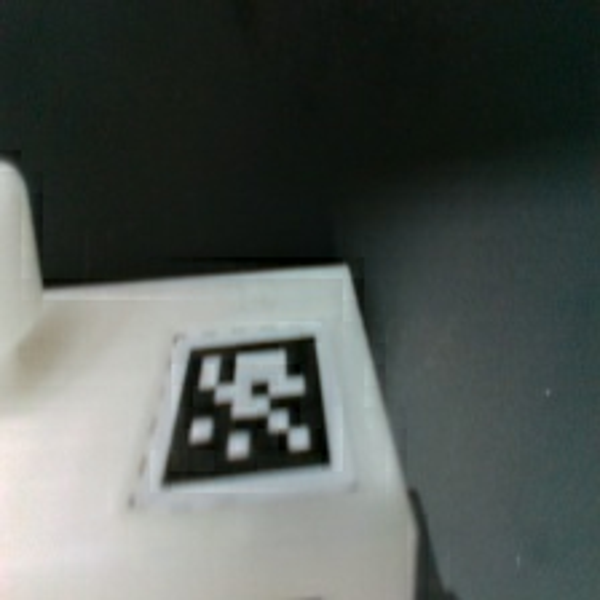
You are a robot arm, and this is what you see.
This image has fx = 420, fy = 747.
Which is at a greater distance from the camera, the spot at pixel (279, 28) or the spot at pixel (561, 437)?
spot at pixel (561, 437)
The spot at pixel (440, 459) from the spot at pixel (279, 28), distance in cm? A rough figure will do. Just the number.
7
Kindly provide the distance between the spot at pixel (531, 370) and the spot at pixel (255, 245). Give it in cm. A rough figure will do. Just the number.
7
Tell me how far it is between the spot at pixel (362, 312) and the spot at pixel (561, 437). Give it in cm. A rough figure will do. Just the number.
5
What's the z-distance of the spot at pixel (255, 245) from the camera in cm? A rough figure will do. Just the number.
9
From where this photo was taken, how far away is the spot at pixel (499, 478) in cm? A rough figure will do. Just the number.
10
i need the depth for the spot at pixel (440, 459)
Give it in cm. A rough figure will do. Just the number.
10
